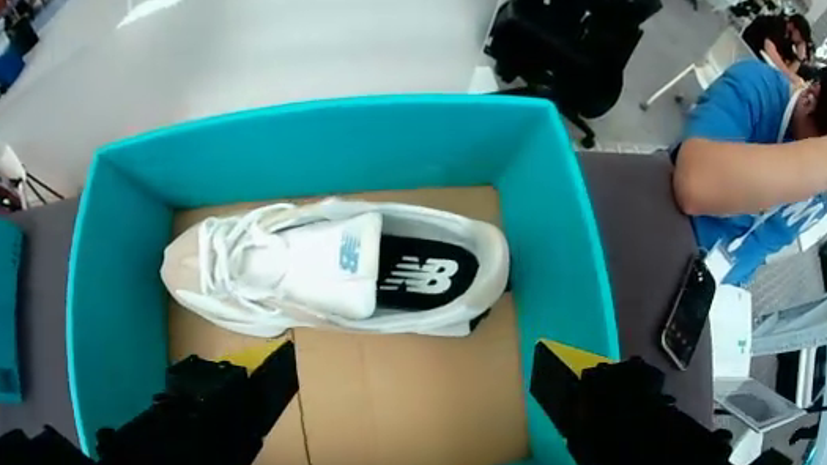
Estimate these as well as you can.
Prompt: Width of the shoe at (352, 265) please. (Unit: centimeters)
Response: 7.7cm

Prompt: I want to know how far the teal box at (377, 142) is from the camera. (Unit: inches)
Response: 9.7in

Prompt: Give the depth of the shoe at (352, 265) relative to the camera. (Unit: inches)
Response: 7.5in

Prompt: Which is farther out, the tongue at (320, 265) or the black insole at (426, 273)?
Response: the black insole

